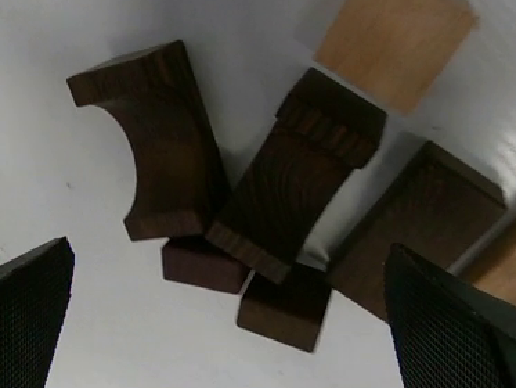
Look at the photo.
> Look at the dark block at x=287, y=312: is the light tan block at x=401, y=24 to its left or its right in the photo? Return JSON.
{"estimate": "right"}
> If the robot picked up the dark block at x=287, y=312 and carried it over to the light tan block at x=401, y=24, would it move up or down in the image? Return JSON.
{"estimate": "up"}
